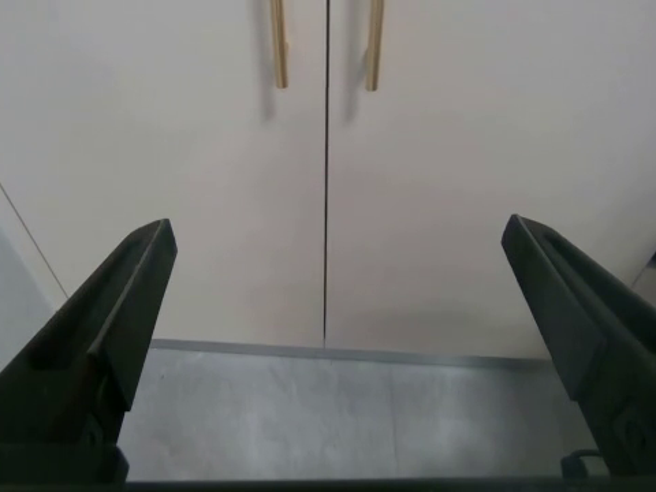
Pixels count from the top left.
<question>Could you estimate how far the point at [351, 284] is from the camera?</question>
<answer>546 mm.</answer>
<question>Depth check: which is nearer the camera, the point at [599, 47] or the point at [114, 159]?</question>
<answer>The point at [599, 47].</answer>
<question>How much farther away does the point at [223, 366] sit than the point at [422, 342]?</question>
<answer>104 mm.</answer>
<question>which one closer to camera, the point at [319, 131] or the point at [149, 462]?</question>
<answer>The point at [319, 131].</answer>
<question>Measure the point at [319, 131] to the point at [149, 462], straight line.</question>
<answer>566 mm.</answer>
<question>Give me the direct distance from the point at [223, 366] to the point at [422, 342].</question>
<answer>329 mm.</answer>
